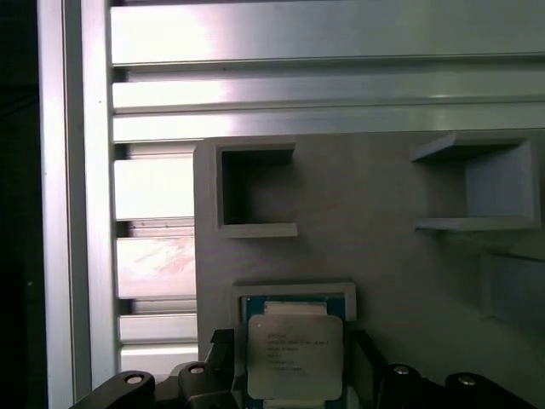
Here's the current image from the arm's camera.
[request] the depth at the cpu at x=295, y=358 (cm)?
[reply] 14.9 centimetres
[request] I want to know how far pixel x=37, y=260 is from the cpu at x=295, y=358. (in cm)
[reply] 111.2 centimetres
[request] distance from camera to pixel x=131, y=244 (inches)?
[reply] 6.8 inches
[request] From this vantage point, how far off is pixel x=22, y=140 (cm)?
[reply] 100.9 centimetres
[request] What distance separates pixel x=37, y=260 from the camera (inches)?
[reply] 39.4 inches
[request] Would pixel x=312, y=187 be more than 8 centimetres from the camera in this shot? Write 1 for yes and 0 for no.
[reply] 1
